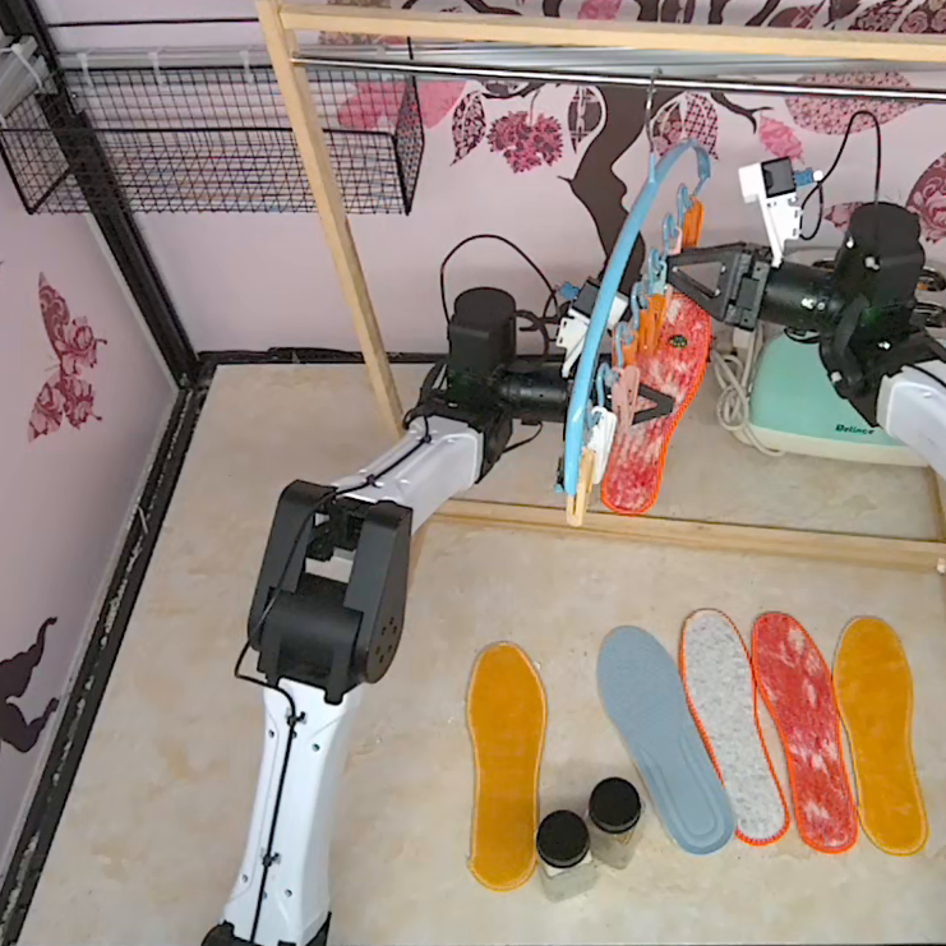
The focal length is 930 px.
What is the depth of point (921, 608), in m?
1.006
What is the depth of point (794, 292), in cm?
81.0
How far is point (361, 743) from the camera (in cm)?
90.9
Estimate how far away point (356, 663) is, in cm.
62.4
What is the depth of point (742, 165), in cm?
79.7
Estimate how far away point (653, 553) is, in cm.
104.6
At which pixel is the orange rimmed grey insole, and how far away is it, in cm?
(714, 655), 95.6 cm
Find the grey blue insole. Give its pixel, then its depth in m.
(637, 669), 0.954 m
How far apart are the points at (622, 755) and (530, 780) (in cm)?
9.2
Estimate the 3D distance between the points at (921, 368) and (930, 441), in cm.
6.2
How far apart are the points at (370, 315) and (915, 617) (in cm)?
64.8
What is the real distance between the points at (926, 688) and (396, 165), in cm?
72.7
